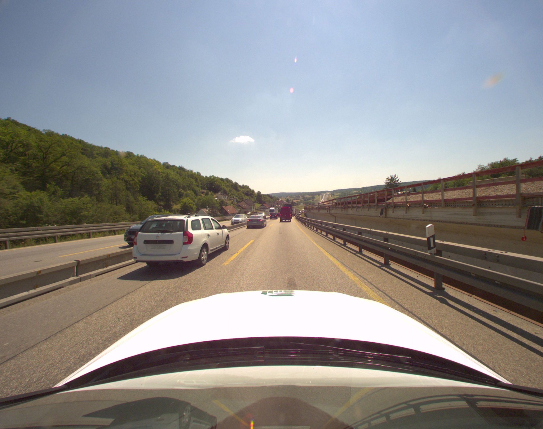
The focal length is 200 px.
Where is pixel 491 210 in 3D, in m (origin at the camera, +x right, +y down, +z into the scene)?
(9.38, -0.13, 8.81)

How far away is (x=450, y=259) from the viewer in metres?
3.46

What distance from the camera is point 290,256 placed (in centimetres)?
719

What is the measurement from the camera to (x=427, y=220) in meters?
12.7

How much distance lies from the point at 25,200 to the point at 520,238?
64700mm

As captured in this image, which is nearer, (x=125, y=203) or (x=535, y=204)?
(x=535, y=204)

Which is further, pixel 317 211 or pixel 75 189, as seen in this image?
pixel 75 189

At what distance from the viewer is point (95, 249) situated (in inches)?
359

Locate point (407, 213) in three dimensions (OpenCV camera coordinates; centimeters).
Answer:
(943, 4, 1448)

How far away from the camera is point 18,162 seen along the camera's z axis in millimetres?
47832

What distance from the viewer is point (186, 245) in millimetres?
5128

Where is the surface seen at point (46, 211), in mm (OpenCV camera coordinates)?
(-46006, -427, 40870)

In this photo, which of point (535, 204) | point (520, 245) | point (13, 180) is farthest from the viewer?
point (13, 180)

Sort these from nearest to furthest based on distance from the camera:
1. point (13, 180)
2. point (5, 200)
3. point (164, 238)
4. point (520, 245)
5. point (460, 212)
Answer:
point (164, 238), point (520, 245), point (460, 212), point (5, 200), point (13, 180)

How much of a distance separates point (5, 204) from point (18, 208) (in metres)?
3.49

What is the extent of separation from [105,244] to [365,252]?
13.0 metres

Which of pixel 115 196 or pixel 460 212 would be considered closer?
pixel 460 212

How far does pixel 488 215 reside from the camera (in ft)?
29.3

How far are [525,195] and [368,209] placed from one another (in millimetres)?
12822

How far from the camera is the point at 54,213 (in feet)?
136

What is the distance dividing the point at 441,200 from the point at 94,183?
76524 millimetres

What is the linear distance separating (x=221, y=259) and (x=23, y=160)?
83998 millimetres

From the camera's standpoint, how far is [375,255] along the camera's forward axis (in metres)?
7.95
